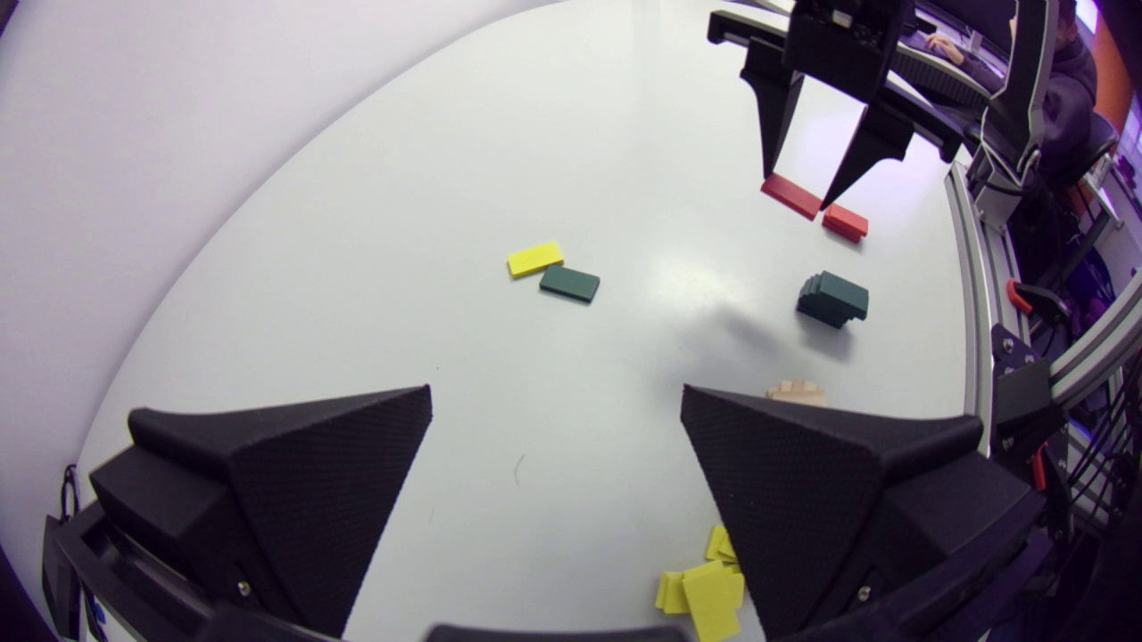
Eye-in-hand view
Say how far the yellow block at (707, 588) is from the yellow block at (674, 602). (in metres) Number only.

0.020

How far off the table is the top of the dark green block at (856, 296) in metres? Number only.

0.036

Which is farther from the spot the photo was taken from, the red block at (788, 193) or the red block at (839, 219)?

red block at (839, 219)

